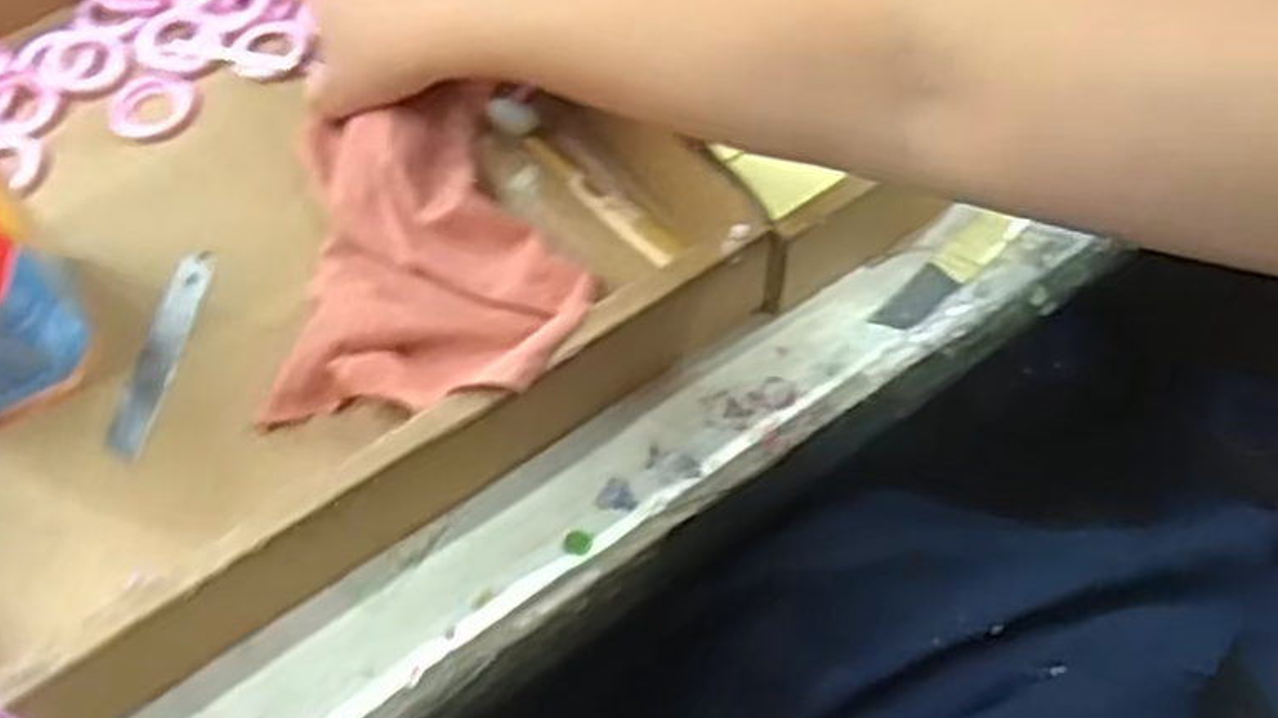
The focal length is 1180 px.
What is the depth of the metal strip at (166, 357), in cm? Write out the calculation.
Edges: (202, 254), (117, 458)
Physical size ~ 9.4 cm
Apparent size = sqrt((202 - 117)**2 + (458 - 254)**2) = 221 px
Distance = focal length * physical size / apparent size = 1180 * 9.4 / 221 = 50.2 cm
